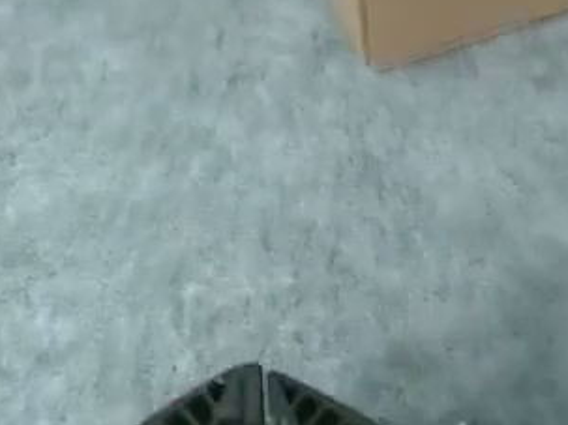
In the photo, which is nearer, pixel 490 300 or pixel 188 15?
pixel 490 300

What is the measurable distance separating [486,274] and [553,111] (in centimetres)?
5.6

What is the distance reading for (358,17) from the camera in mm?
239

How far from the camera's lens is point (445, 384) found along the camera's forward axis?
0.626ft

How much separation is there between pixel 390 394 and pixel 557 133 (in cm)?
8.8

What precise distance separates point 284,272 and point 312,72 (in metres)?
0.070

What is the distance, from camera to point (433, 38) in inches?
9.92

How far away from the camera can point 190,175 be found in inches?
9.34

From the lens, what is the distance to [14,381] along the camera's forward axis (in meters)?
0.207

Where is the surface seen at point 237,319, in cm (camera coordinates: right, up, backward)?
(-1.2, -2.6, -20.8)

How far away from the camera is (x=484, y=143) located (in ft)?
0.754

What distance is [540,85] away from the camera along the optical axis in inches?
9.41

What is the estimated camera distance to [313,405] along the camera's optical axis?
4.69 inches

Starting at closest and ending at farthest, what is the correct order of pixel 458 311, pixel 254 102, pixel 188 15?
pixel 458 311
pixel 254 102
pixel 188 15

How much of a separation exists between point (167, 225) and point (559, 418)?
0.362 ft

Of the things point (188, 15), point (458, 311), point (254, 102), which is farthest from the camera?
point (188, 15)

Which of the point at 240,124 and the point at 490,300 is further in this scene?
the point at 240,124

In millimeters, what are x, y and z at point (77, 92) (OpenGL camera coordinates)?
(-63, 36, -262)

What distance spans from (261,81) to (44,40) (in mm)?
76

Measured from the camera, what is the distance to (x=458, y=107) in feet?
0.781

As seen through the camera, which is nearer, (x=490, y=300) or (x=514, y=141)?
(x=490, y=300)

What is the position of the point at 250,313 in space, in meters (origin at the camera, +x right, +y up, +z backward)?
(-0.008, -0.025, -0.209)
